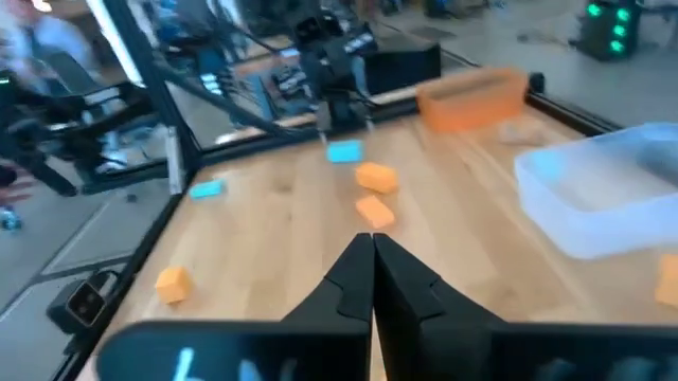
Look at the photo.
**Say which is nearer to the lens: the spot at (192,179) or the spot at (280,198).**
spot at (280,198)

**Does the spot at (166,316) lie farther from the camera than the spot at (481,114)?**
No

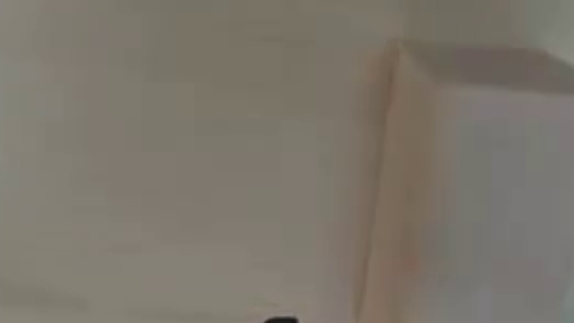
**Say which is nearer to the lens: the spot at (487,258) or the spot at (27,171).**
spot at (487,258)

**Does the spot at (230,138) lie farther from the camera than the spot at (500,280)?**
Yes

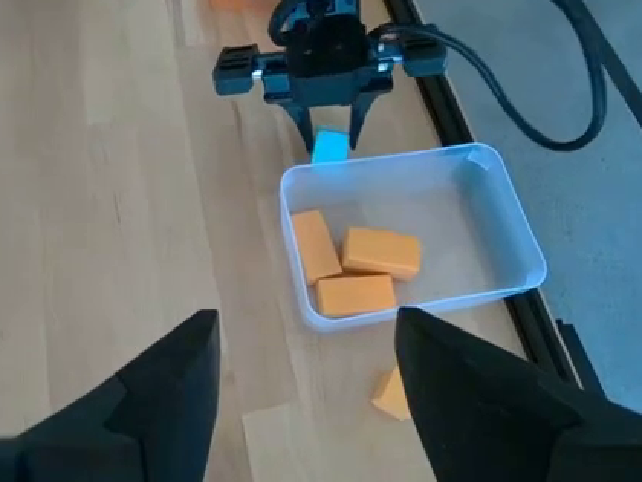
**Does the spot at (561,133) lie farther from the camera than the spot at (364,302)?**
Yes

